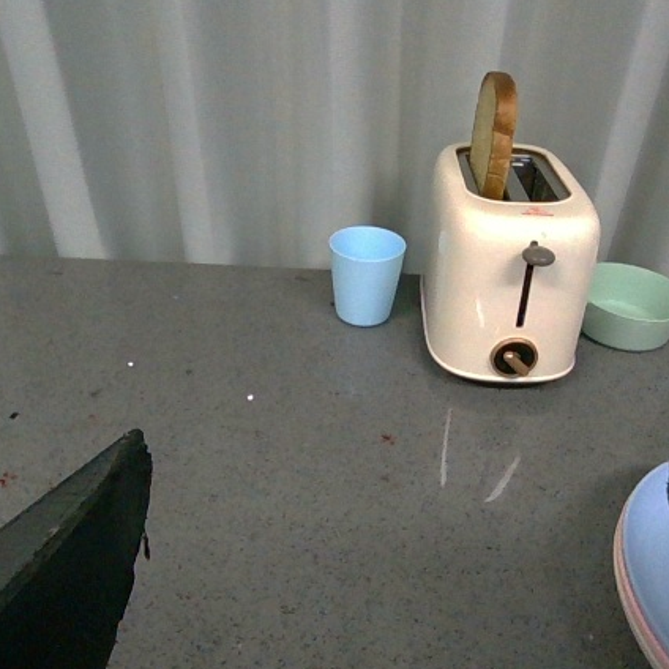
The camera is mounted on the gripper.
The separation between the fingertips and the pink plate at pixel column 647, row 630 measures 32.1 cm.
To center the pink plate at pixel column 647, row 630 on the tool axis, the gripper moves 15.4 cm right and 24.8 cm down.
